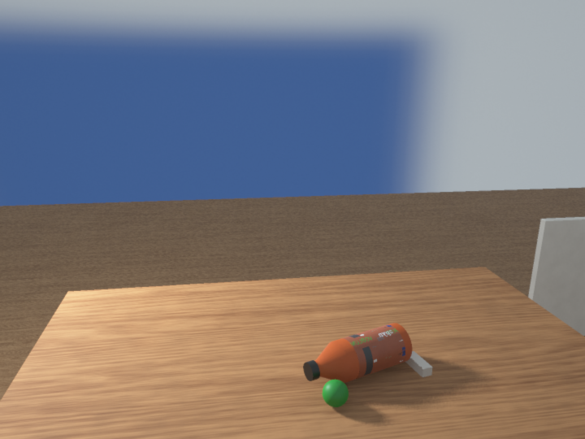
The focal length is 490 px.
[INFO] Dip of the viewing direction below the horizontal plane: 17 degrees
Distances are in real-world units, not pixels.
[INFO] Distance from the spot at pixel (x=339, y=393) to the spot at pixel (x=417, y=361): 0.180 meters
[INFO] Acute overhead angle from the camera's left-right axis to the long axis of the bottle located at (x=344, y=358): 29 degrees
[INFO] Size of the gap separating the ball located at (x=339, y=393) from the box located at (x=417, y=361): 0.147 meters
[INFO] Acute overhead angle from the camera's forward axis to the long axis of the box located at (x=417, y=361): 22 degrees
